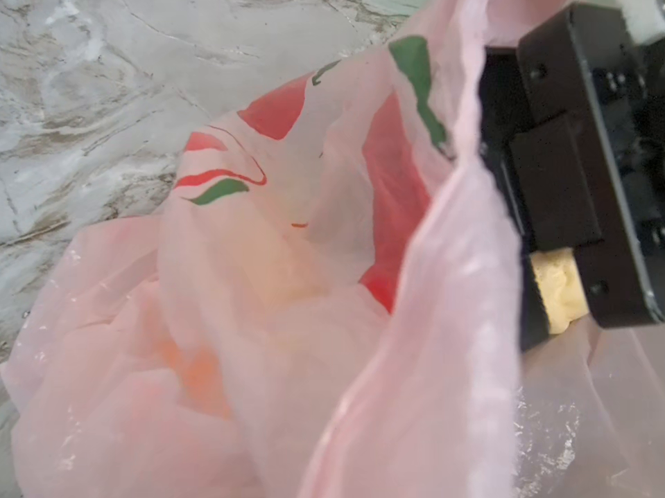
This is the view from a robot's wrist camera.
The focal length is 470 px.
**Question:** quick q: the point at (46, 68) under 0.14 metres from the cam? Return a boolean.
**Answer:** false

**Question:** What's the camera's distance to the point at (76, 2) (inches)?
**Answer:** 14.3 inches

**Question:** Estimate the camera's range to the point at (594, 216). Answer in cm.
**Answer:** 10.2 centimetres

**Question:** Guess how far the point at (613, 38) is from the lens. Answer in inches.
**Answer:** 4.4 inches

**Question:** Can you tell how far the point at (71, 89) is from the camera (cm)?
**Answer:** 32.0 centimetres

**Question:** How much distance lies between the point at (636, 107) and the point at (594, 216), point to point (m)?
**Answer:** 0.029 metres

